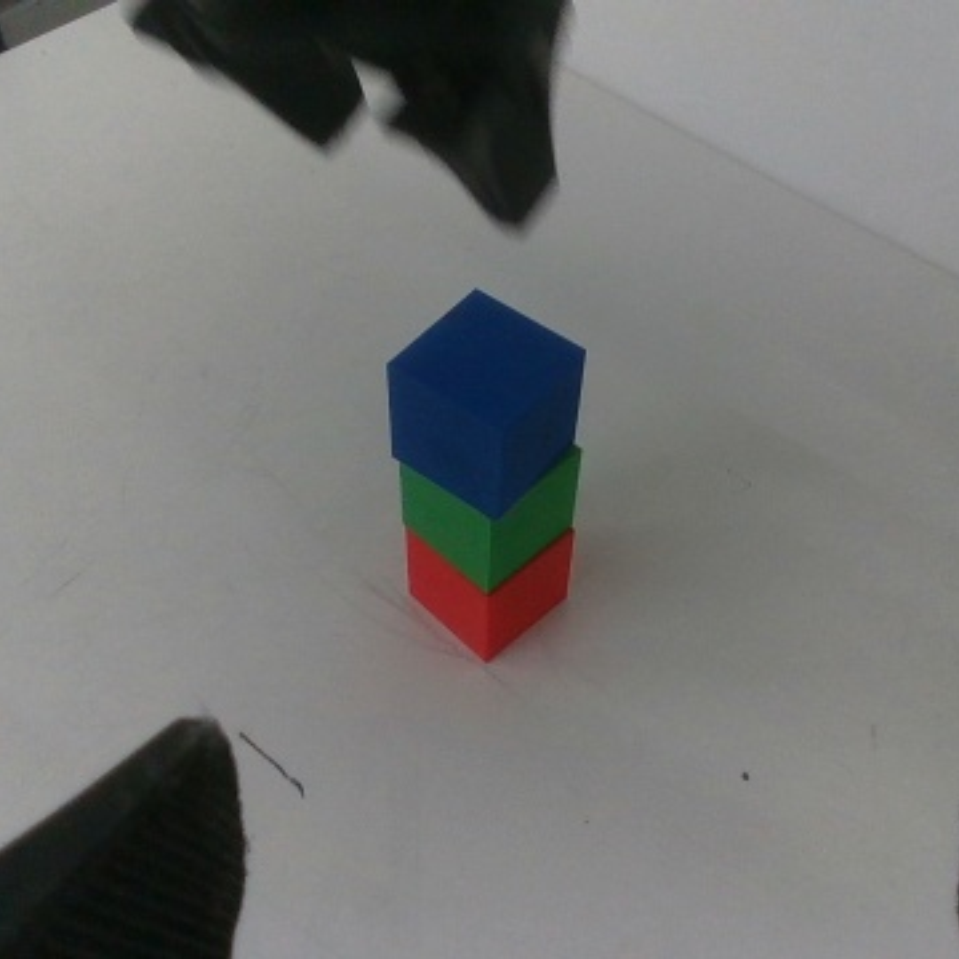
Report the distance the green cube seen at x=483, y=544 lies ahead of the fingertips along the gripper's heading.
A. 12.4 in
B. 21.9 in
A.
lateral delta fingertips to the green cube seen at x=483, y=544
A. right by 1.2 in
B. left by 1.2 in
B.
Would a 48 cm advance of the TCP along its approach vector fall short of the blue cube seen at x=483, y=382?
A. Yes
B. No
B.
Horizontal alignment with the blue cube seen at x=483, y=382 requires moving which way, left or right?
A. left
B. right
A.
